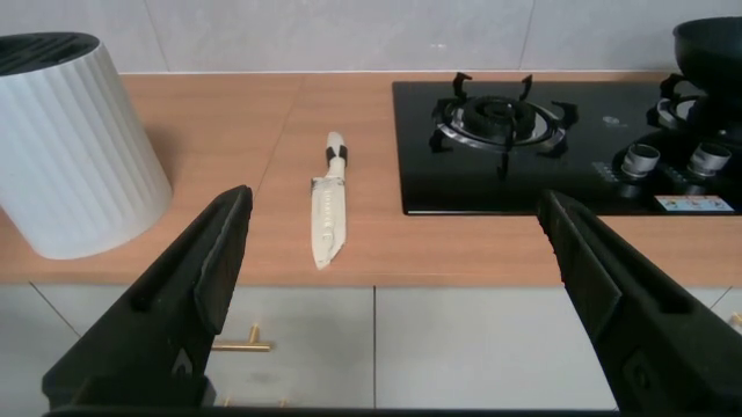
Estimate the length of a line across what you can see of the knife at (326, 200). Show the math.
Physical size ≈ 3.8 cm
Edge pixels: (312, 200), (345, 201)
Size in the image = √((345 − 312)² + (201 − 200)²) = 33 px
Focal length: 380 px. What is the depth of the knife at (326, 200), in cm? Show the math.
Depth = focal length × physical size ÷ size in the image = 380 × 3.8 ÷ 33 = 43.8 cm
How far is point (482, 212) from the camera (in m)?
0.440
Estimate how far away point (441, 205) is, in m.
0.450
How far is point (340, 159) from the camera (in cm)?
50.7
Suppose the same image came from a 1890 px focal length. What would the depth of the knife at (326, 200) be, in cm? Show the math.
Depth = focal length × physical size ÷ size in the image = 1890 × 3.8 ÷ 33 = 217.6 cm
